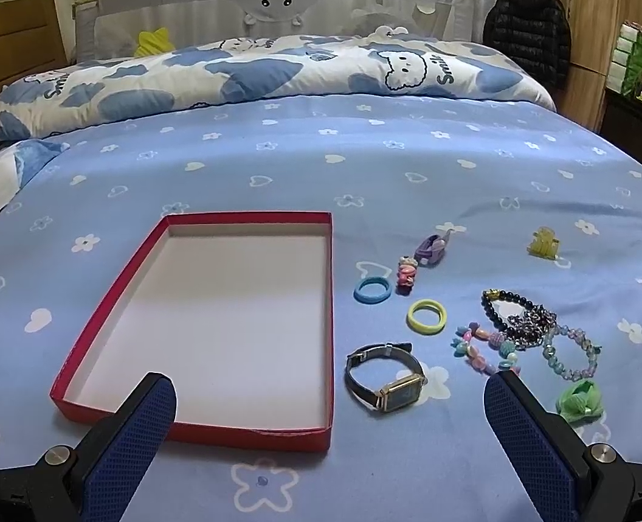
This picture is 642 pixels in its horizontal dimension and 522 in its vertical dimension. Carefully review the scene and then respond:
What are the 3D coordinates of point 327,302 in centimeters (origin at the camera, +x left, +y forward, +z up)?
(-0.6, 34.2, -3.8)

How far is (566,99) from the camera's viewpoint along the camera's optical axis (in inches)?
72.45

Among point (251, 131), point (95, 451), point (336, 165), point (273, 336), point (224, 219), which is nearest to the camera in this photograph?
point (95, 451)

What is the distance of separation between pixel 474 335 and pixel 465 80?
42.38 inches

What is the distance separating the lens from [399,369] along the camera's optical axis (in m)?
0.281

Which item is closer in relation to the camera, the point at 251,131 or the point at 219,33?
the point at 251,131

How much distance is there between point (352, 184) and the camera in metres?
0.556

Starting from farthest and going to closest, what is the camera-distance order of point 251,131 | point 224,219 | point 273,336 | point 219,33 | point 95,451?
point 219,33 > point 251,131 > point 224,219 > point 273,336 > point 95,451

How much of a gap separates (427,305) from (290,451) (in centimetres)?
18.7

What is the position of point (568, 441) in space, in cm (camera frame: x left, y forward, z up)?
(-5.7, 6.5, -4.2)

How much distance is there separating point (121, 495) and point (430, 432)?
216 millimetres

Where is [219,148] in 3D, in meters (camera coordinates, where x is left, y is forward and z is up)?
(0.194, 0.678, 0.215)

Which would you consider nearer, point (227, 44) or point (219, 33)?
point (227, 44)

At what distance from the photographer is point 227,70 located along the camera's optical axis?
3.133 ft

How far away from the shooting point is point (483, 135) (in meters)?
0.790

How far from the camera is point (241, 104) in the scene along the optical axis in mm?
939

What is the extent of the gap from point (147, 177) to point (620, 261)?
2.475 feet

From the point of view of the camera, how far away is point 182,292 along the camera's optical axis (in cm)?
36.1

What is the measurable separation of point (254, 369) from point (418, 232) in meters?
0.272

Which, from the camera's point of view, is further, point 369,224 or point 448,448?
point 369,224

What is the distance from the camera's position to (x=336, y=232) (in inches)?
17.79

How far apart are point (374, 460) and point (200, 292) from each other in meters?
0.233

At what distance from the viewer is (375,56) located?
41.62 inches
